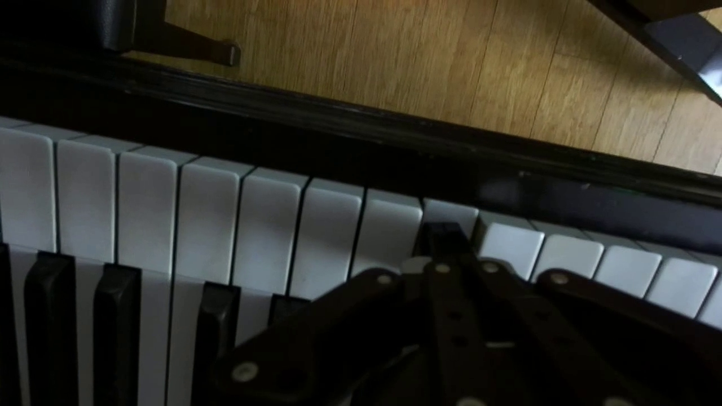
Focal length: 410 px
Estimate the camera's range to point (653, 38). Answer: 70.9 cm
Depth of point (533, 229) from the viewer? Answer: 16.0 cm
Need to know if point (235, 295) is further from the camera than point (655, 35). Answer yes or no. Answer: no
Please report the distance between the lens and point (284, 269). Answer: 16.6 cm
Point (193, 80) and point (382, 22): which one is nearer to the camera? Answer: point (193, 80)
